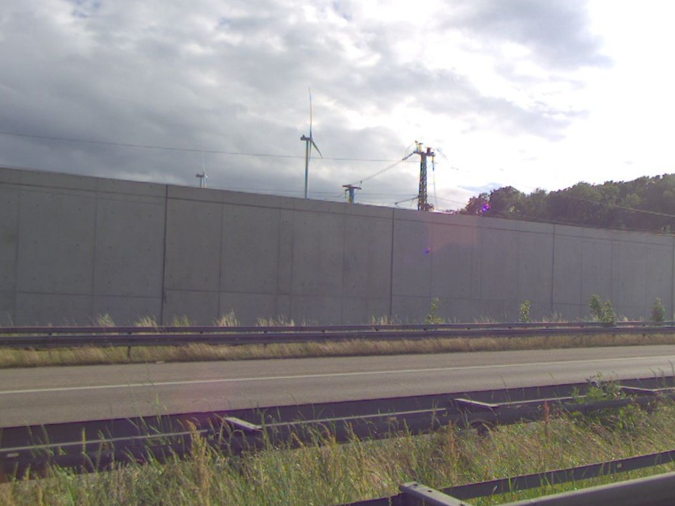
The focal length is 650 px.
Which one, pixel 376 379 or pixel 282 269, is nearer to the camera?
pixel 376 379

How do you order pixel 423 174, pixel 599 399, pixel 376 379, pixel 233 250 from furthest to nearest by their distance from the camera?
pixel 423 174 → pixel 233 250 → pixel 376 379 → pixel 599 399

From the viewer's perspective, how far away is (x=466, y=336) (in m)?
23.2

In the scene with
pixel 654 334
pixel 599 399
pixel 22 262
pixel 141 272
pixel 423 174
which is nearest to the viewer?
pixel 599 399

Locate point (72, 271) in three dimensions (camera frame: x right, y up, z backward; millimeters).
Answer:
(-9149, -640, -22938)

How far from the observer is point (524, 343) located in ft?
77.8

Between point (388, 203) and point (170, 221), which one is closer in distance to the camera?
point (170, 221)

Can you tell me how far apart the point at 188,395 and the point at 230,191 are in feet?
53.3

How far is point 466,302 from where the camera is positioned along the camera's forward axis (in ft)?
102

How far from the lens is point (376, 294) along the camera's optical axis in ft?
94.3

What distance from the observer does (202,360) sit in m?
16.5

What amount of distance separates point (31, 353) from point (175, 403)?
348 inches

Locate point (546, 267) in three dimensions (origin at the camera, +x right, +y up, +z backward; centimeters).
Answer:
(1095, -73, -3372)

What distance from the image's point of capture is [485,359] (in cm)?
1670

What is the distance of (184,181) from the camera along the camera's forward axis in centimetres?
2494

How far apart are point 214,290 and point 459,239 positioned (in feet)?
40.0

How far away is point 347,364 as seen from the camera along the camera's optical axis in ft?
50.3

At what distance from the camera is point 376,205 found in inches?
1139

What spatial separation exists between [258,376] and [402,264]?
17136 millimetres

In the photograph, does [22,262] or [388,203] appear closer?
[22,262]

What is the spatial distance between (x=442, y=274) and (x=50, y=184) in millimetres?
16954

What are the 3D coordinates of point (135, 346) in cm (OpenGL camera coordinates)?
(-554, -250, -1811)

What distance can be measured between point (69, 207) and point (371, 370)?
1404 centimetres
